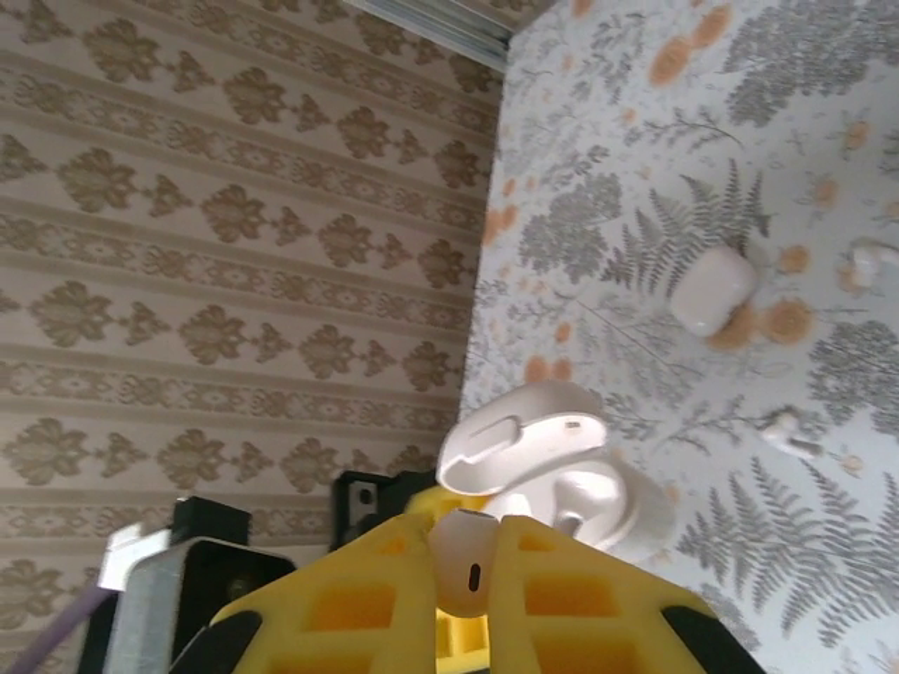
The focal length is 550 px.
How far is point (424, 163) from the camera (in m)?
0.74
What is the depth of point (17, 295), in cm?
53.9
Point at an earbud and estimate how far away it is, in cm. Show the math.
Location: (464, 537)
Edges: (451, 614), (467, 510)
Size in pixels = √((467 − 451)² + (614 − 510)²) = 105 px
True size ≈ 1.6 cm
Depth = focal length × true size ÷ size in pixels = 550 × 1.6 ÷ 105 = 8.4 cm
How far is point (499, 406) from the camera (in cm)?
12.9
